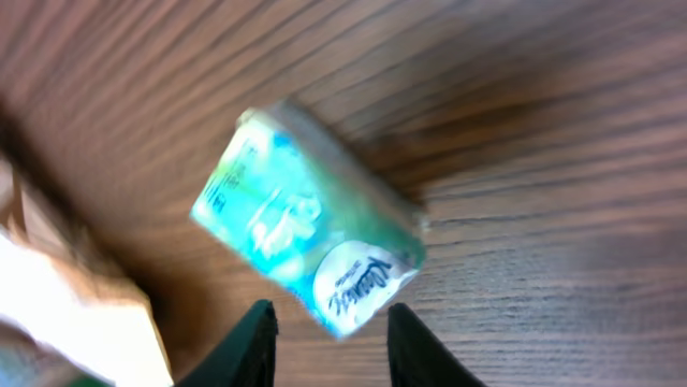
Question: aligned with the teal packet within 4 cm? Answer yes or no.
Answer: Yes.

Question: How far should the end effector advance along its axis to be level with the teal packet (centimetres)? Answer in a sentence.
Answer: That'd be 2 cm.

